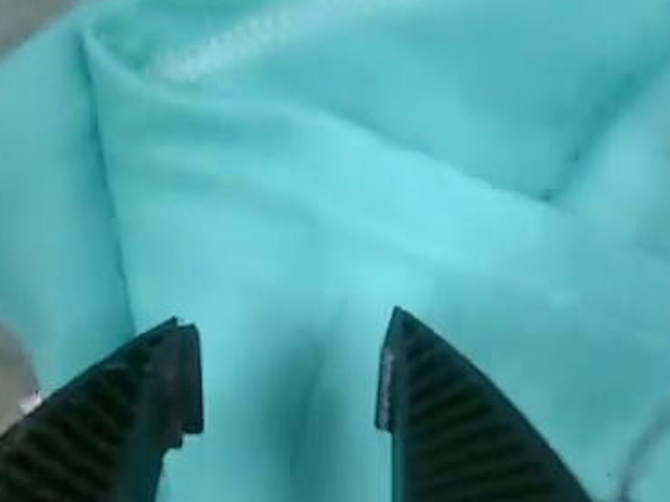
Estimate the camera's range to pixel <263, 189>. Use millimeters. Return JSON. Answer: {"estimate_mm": 138}
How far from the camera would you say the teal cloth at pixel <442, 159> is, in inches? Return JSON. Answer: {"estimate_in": 5.5}
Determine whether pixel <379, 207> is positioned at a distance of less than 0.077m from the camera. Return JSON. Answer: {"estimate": false}
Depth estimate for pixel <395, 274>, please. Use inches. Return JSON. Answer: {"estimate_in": 5.8}
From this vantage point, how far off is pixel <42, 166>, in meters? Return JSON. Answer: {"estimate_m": 0.134}
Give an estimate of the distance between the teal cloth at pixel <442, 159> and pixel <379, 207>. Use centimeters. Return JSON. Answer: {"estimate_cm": 1.3}
